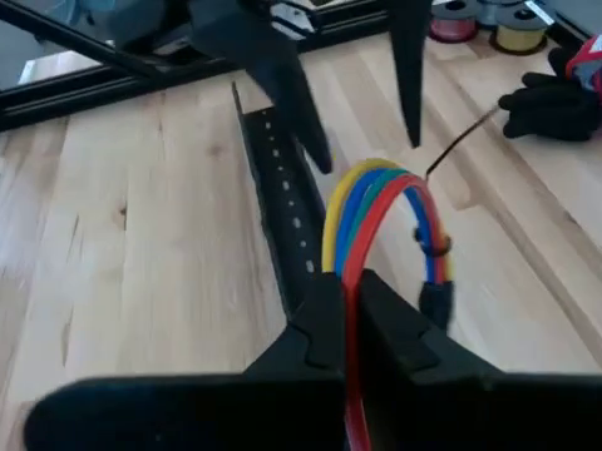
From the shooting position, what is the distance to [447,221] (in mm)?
358

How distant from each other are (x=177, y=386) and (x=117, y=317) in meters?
0.357

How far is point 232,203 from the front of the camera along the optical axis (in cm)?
41.4

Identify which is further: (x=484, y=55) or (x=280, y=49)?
(x=484, y=55)

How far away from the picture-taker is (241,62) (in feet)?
0.571

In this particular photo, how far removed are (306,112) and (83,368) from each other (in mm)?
285

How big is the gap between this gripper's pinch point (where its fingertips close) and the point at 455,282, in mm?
242

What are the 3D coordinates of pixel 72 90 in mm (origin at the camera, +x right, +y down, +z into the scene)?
(-313, -185, 563)

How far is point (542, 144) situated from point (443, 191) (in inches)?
4.57

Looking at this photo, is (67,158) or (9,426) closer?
(9,426)

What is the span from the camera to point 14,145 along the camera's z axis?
21.24 inches

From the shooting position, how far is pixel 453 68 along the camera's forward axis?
49.1 cm

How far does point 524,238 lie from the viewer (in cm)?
33.5

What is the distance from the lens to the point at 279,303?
33.6cm

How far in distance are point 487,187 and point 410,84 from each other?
24.7 centimetres

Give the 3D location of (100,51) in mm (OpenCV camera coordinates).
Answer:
(-247, -215, 508)

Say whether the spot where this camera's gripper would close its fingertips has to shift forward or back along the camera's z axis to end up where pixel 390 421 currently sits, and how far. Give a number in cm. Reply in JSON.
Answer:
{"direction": "back", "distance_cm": 4.0}

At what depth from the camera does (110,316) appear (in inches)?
14.00

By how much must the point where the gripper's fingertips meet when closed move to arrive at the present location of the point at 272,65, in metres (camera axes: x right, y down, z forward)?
(-0.026, -0.086, 0.065)

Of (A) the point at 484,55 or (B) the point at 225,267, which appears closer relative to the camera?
(B) the point at 225,267

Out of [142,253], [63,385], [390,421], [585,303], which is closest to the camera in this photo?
[390,421]

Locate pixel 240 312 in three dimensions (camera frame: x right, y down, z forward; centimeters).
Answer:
(-5.0, 7.2, 33.7)

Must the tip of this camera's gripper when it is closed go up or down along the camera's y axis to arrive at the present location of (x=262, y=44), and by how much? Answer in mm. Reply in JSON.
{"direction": "up", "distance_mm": 94}

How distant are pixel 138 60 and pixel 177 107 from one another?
3.00 inches

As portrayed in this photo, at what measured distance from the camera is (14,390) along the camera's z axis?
12.88 inches

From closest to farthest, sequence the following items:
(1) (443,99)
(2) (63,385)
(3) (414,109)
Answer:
(3) (414,109), (2) (63,385), (1) (443,99)
